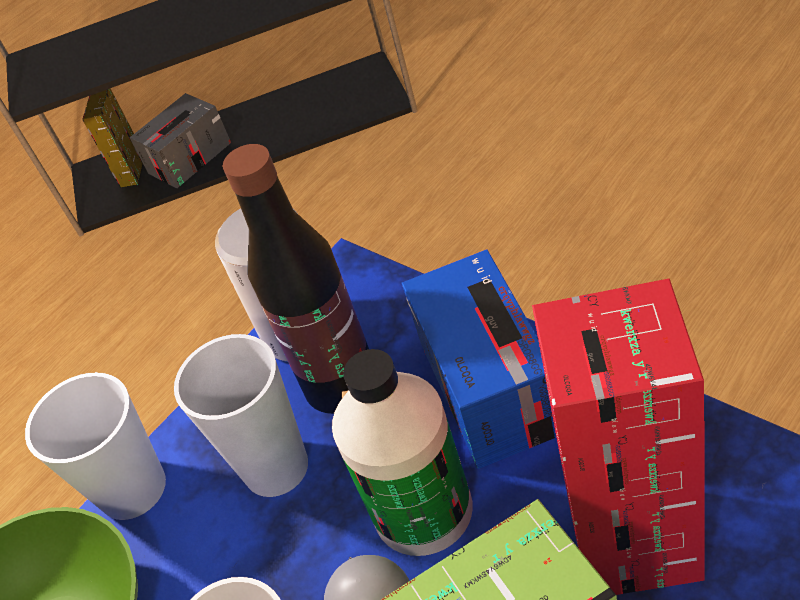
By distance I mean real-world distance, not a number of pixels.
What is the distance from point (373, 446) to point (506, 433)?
13.3 centimetres

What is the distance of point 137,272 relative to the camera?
186.6 centimetres

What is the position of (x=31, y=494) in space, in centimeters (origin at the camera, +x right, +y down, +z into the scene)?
(-55.9, 29.5, 158.3)

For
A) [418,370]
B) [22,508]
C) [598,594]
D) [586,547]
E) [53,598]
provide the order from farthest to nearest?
[22,508]
[418,370]
[53,598]
[586,547]
[598,594]

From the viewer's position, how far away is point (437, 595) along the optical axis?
1.634 ft

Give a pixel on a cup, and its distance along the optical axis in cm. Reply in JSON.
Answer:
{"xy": [80, 427], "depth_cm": 76.6}

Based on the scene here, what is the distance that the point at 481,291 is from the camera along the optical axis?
74.3cm

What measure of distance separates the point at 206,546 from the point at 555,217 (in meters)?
1.111

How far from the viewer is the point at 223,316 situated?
174.6cm

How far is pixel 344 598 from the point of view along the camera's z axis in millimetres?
632

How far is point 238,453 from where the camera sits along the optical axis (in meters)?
0.705

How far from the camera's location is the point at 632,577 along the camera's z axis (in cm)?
63.7

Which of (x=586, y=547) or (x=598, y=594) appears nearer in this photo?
(x=598, y=594)

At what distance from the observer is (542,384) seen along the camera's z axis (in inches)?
27.18

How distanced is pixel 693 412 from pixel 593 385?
0.175ft

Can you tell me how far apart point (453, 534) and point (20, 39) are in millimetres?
2200

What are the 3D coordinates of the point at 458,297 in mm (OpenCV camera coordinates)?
(42, -2, 744)

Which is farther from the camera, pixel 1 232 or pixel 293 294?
pixel 1 232
